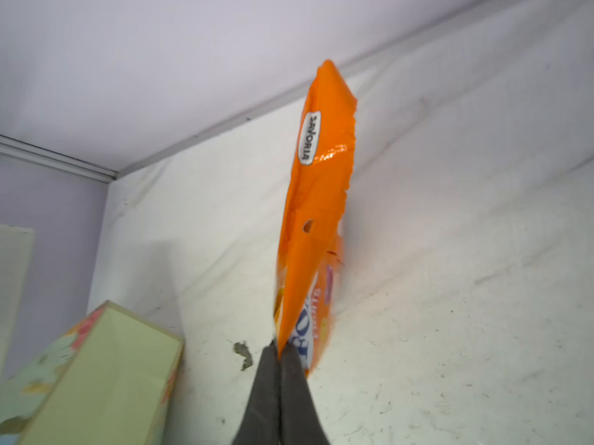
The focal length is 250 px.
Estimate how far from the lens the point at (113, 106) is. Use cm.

36.2 cm.

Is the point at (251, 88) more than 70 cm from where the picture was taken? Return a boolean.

False

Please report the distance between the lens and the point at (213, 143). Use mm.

Estimated at 378 mm.

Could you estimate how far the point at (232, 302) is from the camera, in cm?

Around 30.0 cm.

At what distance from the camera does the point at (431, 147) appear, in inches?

8.2 in from the camera.

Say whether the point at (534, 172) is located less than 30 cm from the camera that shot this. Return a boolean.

True

